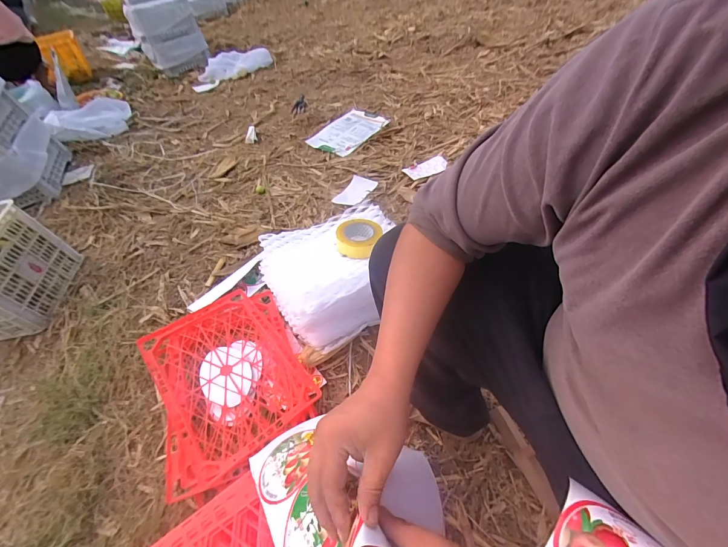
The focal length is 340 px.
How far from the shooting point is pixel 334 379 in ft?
2.763

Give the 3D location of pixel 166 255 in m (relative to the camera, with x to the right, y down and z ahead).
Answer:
(-0.678, -0.063, 1.151)

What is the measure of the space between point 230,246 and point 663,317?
116.1 cm

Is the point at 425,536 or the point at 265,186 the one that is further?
the point at 265,186

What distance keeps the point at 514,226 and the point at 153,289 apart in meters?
1.095

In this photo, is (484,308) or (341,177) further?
(341,177)

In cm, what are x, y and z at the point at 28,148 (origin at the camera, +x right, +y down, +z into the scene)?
(-126.3, -46.9, 126.0)

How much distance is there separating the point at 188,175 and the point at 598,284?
159.7 cm

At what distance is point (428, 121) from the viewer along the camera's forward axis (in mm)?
1657

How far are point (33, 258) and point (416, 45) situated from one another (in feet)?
7.825

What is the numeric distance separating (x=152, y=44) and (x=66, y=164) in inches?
36.91

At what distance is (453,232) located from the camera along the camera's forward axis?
374 mm

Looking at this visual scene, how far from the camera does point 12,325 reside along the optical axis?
3.116 feet

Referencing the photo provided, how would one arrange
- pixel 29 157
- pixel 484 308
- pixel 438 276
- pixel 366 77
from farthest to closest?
pixel 366 77, pixel 29 157, pixel 484 308, pixel 438 276

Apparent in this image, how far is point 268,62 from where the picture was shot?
2069 millimetres

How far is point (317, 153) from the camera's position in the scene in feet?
5.029

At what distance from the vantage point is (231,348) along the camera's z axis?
33.36 inches

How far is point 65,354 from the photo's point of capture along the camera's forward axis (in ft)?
2.919

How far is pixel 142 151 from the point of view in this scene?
1.576m

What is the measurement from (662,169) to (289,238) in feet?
2.549

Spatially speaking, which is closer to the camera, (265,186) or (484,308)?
(484,308)

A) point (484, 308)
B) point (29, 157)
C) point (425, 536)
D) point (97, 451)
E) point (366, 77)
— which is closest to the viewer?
point (425, 536)

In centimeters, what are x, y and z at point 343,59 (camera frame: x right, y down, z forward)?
(-12.5, -128.5, 201.5)
